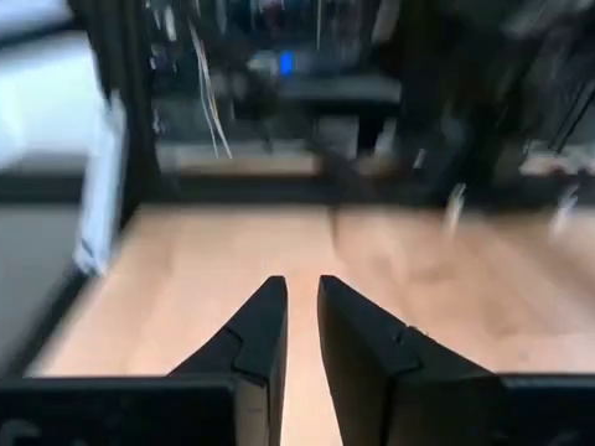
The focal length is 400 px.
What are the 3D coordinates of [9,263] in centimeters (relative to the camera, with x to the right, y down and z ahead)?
(-22.2, 3.1, 29.0)

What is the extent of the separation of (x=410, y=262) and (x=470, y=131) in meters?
0.18

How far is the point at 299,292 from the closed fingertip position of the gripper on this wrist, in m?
0.17

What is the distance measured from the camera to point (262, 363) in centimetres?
6.1

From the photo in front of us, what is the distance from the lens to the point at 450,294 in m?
0.28

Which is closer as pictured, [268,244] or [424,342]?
[424,342]

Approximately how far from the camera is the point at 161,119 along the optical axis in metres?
0.38

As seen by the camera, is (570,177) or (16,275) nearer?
(16,275)

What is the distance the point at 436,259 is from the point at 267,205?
0.17 m

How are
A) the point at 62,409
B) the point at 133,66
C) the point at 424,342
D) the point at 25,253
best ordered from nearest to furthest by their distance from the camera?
the point at 62,409 < the point at 424,342 < the point at 25,253 < the point at 133,66

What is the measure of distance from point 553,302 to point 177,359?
24.5cm

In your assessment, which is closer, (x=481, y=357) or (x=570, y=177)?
(x=481, y=357)

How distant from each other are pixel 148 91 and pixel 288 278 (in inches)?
8.25

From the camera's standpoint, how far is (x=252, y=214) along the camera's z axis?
14.93 inches

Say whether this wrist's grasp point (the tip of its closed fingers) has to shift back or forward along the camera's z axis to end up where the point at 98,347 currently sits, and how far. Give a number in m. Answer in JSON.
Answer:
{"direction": "forward", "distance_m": 0.111}

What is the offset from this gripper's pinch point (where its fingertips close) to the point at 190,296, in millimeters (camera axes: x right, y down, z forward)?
(-75, 31, 157)

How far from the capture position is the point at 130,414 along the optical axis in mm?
34

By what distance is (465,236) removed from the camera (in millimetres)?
356

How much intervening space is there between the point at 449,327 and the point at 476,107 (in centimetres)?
24.8

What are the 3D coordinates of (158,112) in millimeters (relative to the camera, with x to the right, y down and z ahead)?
(-131, -104, 366)

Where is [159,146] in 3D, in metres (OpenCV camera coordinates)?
(-0.133, -0.073, 0.376)

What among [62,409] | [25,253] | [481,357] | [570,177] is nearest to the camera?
[62,409]

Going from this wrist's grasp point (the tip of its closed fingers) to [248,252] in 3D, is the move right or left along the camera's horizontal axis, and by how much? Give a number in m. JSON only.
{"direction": "left", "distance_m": 0.042}

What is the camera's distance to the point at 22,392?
0.03 m

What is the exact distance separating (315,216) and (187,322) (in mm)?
175

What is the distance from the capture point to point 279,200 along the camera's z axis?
39.7cm

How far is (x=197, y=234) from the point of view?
34.1cm
